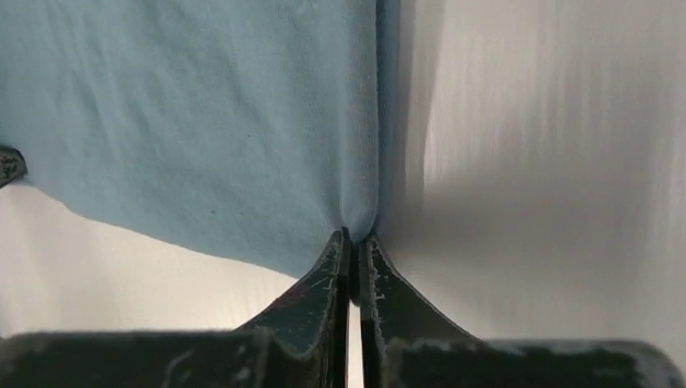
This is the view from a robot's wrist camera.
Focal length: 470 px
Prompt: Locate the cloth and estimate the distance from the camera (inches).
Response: (235,74), 6 inches

